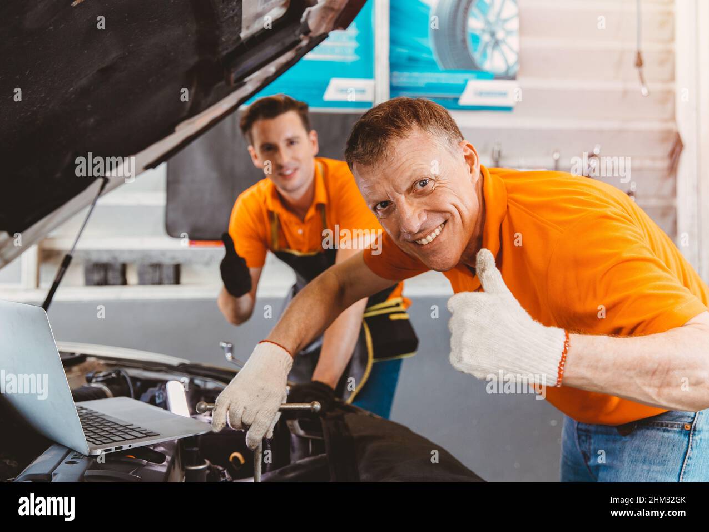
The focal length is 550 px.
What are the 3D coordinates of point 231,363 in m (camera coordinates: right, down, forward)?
(-0.47, 0.37, 2.08)

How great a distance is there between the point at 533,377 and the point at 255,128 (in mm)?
1428

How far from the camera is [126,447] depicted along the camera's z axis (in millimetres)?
846

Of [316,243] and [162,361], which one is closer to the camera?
[162,361]

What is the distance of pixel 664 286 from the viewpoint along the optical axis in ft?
2.41

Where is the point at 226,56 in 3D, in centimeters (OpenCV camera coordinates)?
(-29, -48, 124)

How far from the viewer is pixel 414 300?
2.20 meters

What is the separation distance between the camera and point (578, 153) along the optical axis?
2213mm

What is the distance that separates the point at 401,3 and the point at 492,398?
158 centimetres

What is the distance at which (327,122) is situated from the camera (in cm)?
208

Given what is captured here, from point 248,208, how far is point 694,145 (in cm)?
177

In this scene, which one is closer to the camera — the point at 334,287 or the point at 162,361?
the point at 334,287

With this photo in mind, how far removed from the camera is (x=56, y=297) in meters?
2.03

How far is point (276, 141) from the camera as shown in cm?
185

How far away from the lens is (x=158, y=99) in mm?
1270

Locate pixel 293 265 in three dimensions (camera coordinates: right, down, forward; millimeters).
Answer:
(-222, -1, 1986)

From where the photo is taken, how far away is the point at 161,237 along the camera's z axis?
207cm

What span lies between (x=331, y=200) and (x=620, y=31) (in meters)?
1.37

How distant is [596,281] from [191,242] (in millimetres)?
1607

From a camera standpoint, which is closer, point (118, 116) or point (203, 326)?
point (118, 116)

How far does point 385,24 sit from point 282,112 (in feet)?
1.90
